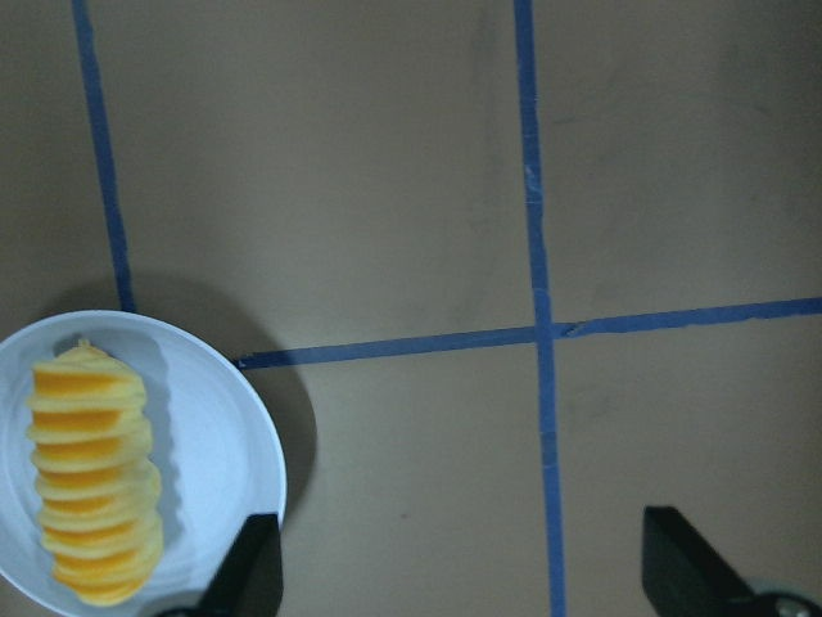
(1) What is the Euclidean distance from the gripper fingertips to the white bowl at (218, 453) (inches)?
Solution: 9.9 inches.
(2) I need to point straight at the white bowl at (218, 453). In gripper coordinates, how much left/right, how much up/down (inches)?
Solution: Left by 5.2 inches and down by 2.2 inches.
